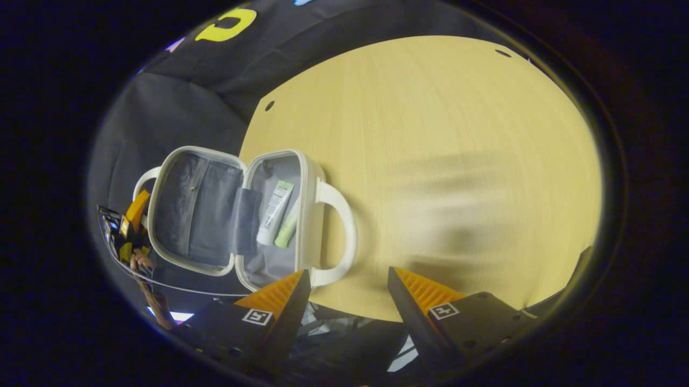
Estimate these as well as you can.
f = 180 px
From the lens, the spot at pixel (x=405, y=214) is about 220 millimeters away.
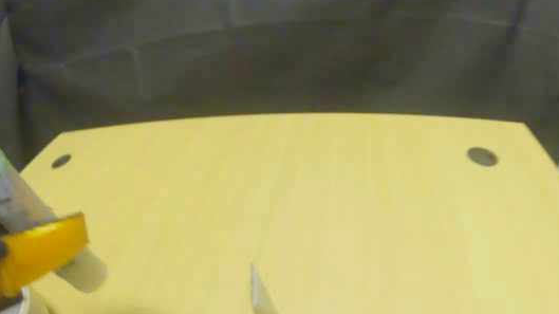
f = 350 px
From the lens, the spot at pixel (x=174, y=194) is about 465 millimeters away.
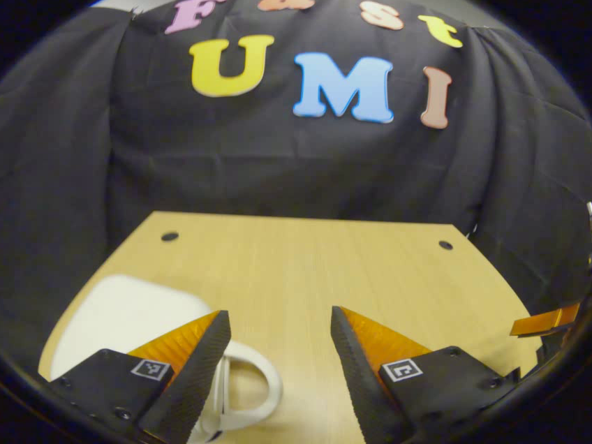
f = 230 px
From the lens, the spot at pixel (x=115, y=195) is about 907 millimeters away.
